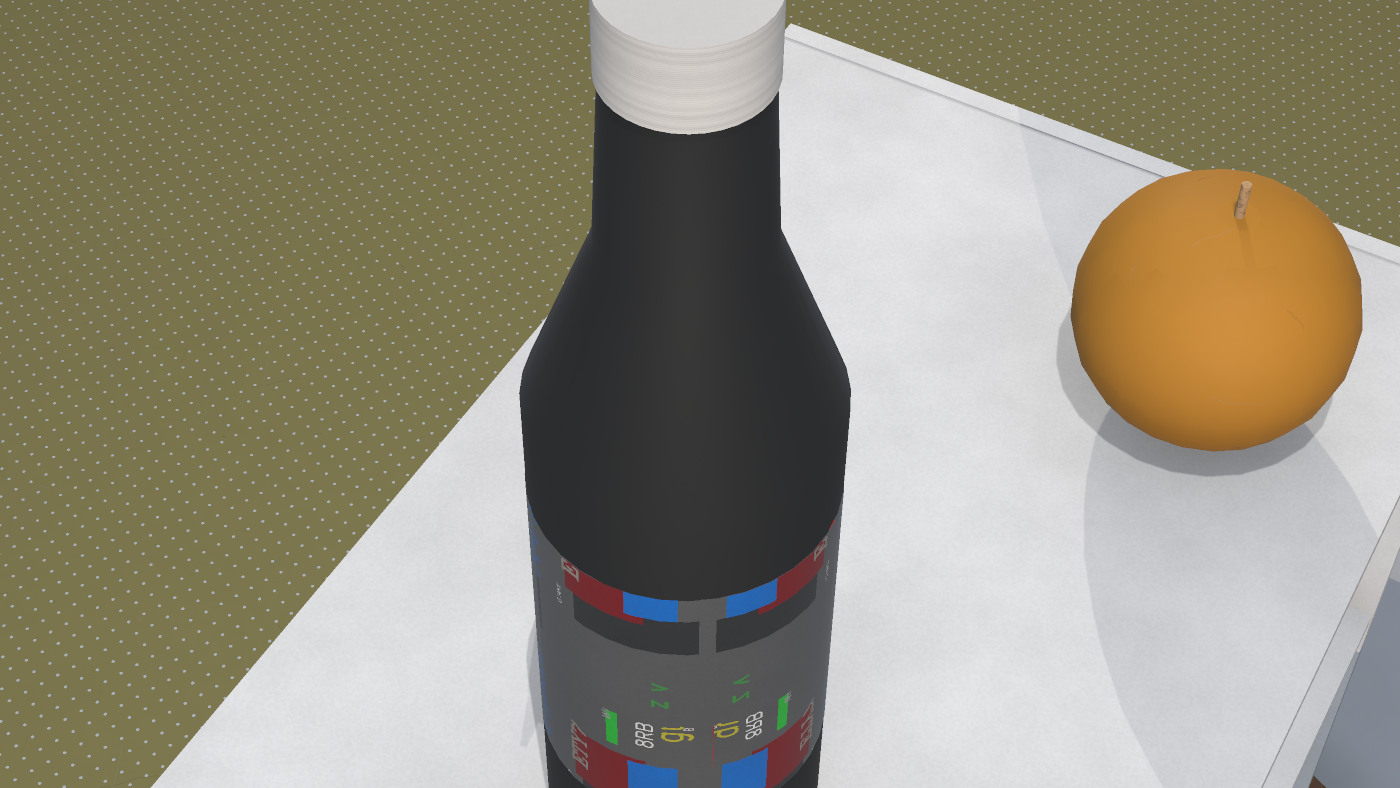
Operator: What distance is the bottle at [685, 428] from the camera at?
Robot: about 1.3 ft
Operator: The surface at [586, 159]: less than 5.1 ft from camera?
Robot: no
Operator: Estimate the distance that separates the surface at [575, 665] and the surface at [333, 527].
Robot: about 5.7 ft
